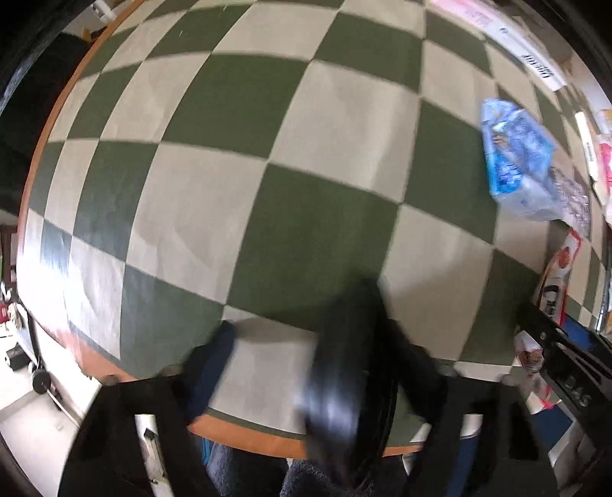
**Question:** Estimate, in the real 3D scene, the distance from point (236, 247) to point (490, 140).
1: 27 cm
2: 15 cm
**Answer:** 2: 15 cm

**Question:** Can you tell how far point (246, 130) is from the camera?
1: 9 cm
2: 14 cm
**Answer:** 1: 9 cm

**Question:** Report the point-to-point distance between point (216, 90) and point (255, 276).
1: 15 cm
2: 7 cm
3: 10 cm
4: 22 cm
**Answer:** 3: 10 cm

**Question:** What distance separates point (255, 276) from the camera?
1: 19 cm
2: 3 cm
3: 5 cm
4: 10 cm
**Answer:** 4: 10 cm

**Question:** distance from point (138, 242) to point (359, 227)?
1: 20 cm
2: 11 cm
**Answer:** 2: 11 cm

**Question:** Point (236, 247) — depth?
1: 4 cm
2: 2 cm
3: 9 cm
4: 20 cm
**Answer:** 3: 9 cm

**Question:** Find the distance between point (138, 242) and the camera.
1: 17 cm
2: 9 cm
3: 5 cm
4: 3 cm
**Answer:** 2: 9 cm

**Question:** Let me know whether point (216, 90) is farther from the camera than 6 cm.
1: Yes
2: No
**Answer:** 1: Yes

